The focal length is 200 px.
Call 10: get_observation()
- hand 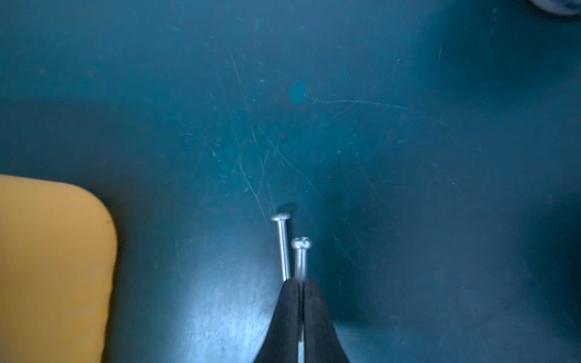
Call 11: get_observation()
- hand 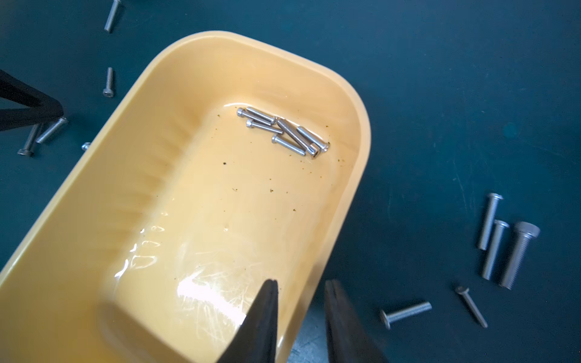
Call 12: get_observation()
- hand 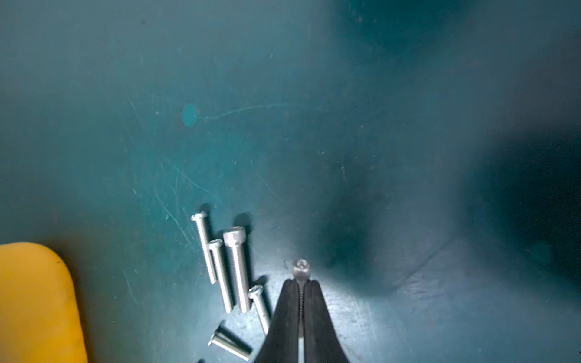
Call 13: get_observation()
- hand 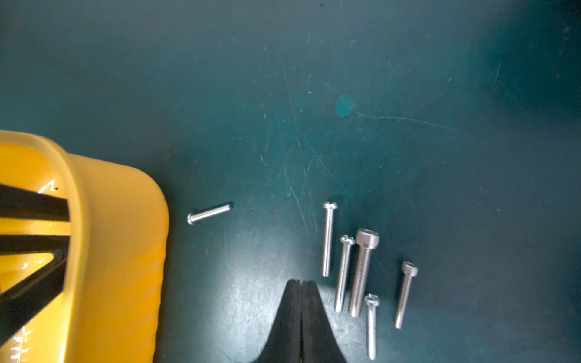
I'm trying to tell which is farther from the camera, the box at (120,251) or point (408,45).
It's point (408,45).
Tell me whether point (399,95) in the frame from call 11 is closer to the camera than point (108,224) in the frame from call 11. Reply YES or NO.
NO
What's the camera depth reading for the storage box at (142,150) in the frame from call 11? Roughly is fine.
The camera is 159mm from the storage box at (142,150) in the frame from call 11.
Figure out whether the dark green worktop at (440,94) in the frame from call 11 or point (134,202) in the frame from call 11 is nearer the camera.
That's point (134,202) in the frame from call 11.
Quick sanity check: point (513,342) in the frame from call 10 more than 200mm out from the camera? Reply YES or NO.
NO
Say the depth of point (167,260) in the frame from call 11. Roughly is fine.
Roughly 178mm from the viewpoint.
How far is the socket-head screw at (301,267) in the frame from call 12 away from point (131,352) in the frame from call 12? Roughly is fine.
About 144mm apart.
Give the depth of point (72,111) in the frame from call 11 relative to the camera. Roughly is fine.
229mm or so.
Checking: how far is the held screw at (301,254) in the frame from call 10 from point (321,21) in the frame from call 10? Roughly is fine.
Roughly 144mm.
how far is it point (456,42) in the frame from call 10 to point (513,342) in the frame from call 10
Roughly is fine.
approx 165mm
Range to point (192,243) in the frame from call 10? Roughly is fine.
The camera is 131mm from point (192,243) in the frame from call 10.
